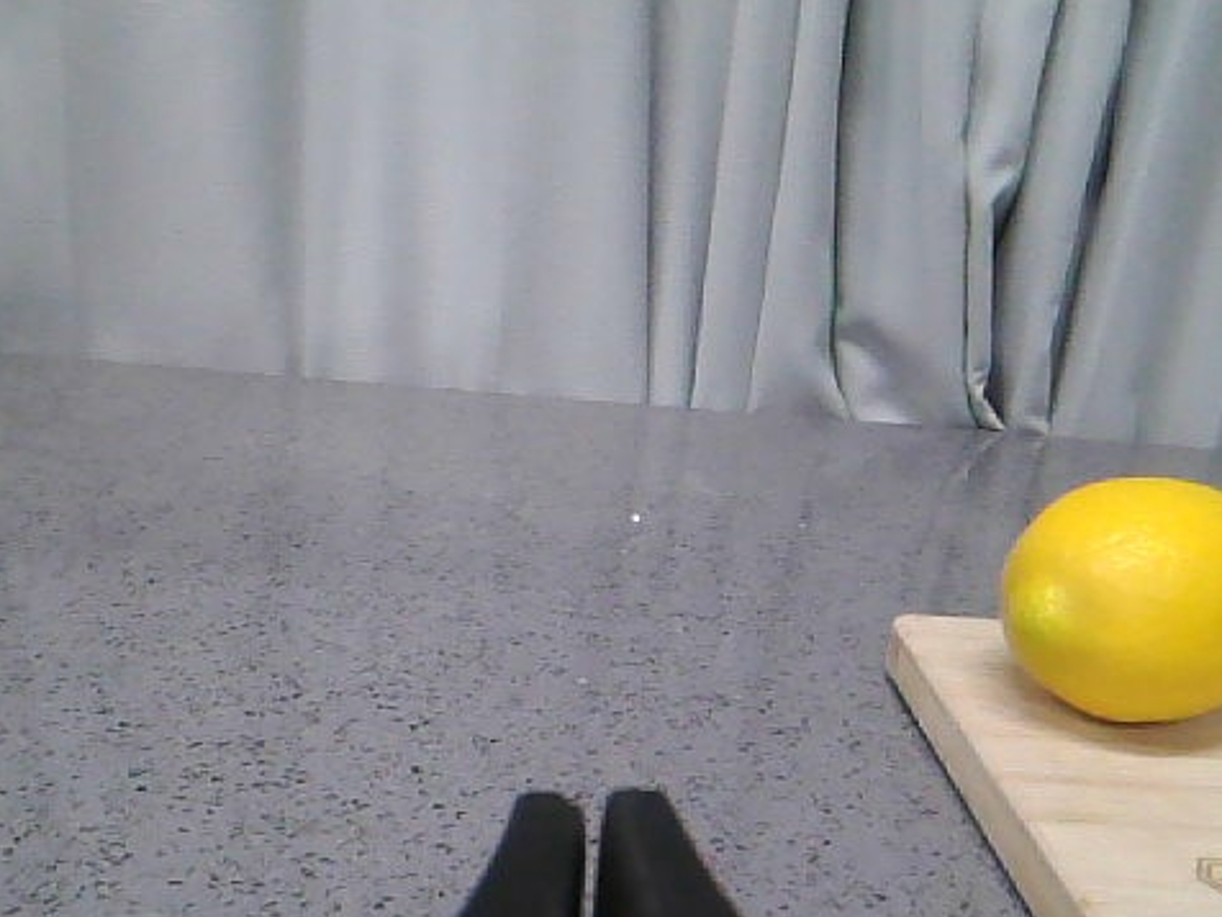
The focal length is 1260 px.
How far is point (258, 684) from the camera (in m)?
0.362
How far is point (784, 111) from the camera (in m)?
0.662
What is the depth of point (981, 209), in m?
0.666
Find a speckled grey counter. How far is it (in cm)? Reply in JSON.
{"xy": [237, 676], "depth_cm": 36.6}
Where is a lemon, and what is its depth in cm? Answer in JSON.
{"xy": [1151, 599], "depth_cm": 31.3}
